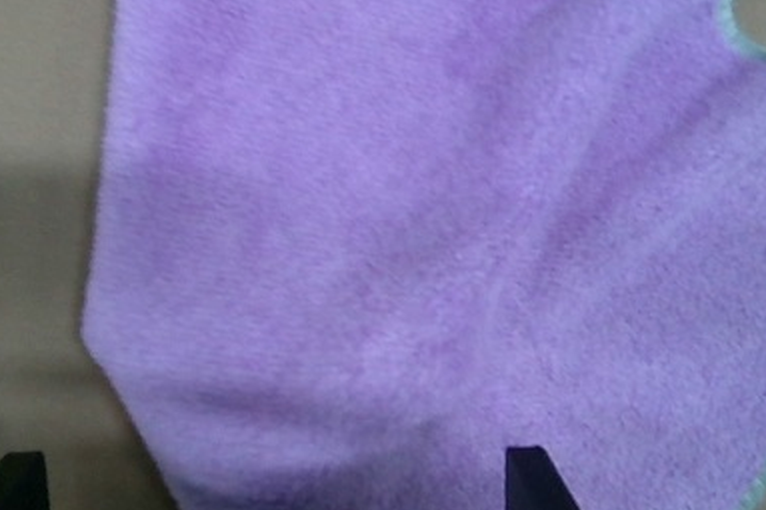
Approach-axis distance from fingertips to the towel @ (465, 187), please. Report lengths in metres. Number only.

0.021

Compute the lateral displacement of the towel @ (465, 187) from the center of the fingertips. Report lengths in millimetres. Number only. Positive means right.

42

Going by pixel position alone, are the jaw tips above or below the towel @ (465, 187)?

below

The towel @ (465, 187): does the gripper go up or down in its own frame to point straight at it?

up

